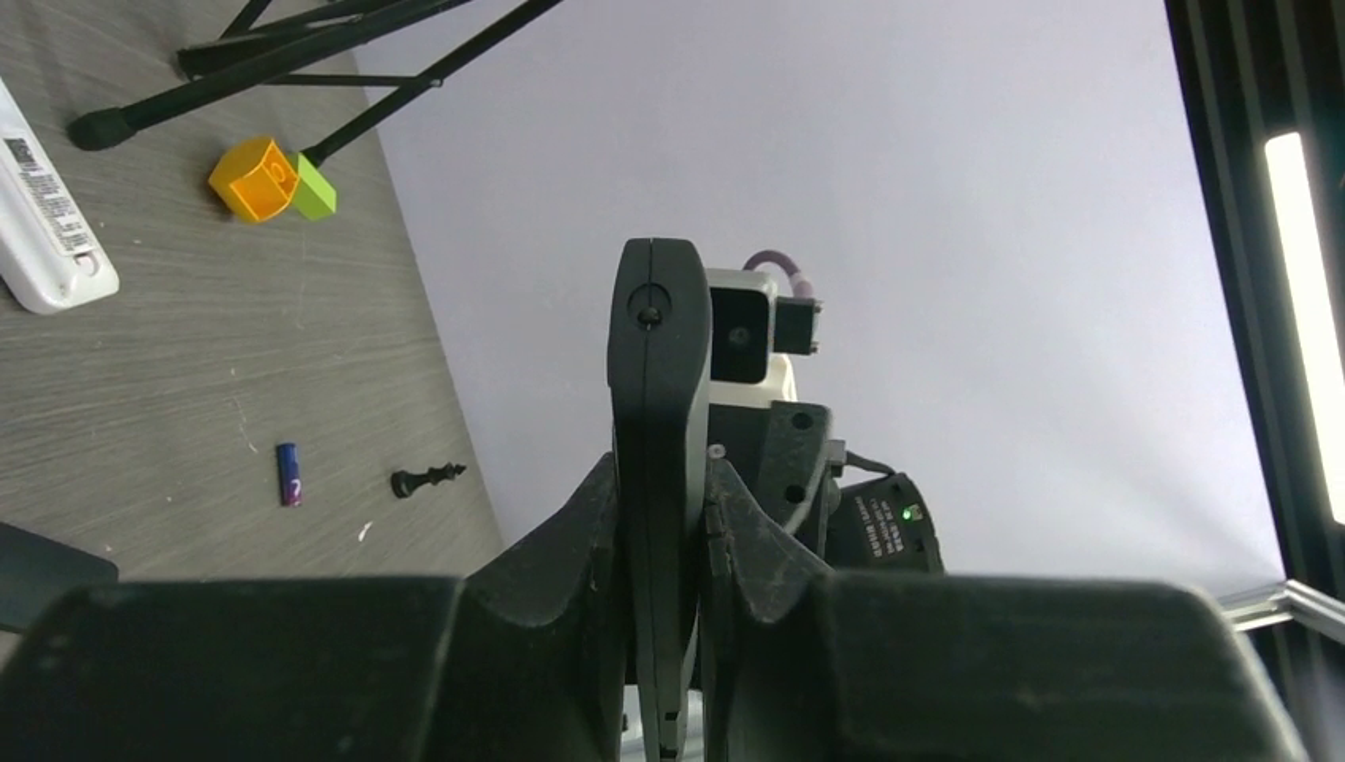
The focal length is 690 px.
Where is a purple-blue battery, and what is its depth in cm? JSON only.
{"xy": [287, 451], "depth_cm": 46.3}
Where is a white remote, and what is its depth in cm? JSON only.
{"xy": [57, 273], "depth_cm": 31.0}
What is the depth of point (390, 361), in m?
0.668
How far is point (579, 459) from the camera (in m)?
0.854
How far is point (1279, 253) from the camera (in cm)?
184.8
